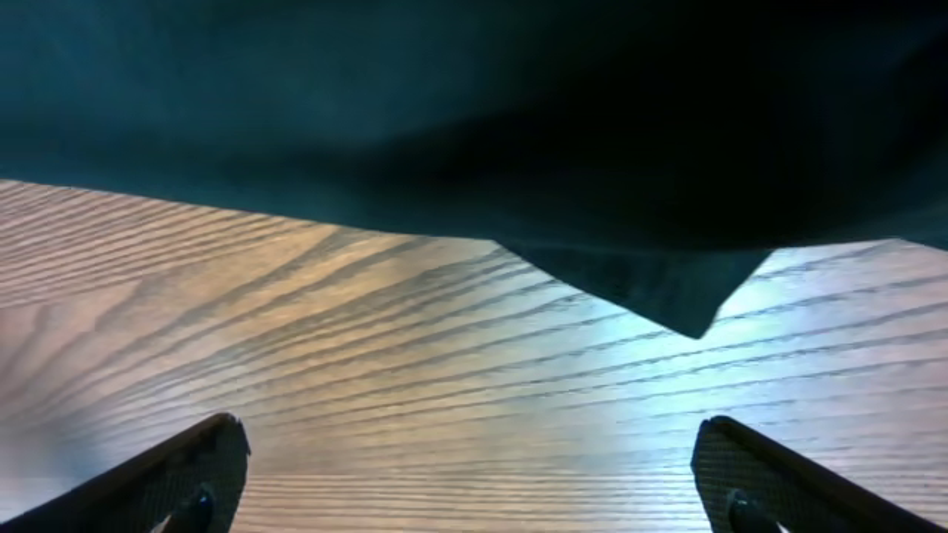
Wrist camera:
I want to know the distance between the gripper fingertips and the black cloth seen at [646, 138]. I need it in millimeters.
80
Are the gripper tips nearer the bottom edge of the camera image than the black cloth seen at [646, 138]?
yes
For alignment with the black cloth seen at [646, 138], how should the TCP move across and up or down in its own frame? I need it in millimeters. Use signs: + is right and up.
42, 51
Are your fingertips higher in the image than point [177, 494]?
yes
